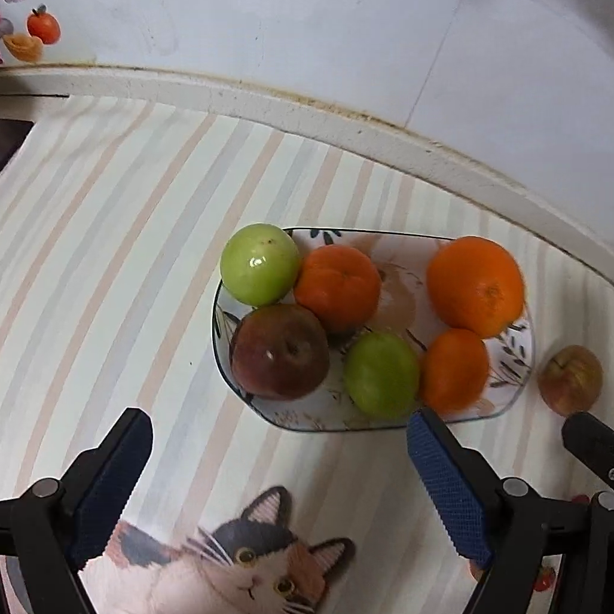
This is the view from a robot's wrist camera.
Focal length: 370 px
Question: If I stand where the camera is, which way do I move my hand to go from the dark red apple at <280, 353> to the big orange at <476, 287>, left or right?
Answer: right

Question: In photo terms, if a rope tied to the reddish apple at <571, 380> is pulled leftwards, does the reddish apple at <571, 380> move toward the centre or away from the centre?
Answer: toward the centre

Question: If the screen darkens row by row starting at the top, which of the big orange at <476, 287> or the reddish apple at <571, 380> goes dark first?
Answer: the big orange

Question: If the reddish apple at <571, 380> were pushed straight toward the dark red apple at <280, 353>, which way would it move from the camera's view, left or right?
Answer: left

